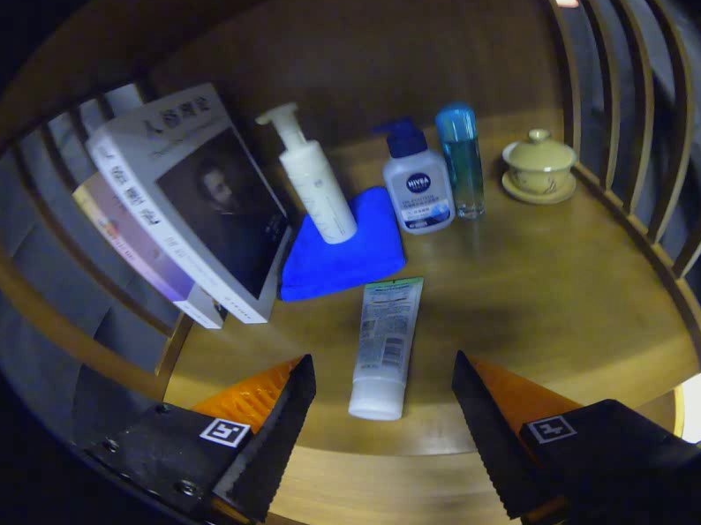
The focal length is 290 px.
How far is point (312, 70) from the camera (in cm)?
25.5
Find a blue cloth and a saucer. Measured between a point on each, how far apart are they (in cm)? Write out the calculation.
Blue cloth: at (327, 269), depth ≈ 27.7 cm
Saucer: at (516, 192), depth ≈ 29.1 cm
Offset across the image ≈ 22.0 cm
Depth offset = 29.1 − 27.7 = 1.4 cm
Distance = √(offset across the image² + depth offset²) = √(22.0² + 1.4²) = 22.0 cm
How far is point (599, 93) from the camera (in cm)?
19.0
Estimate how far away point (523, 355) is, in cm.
18.1
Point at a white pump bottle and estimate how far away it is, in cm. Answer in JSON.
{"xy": [304, 157], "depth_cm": 24.4}
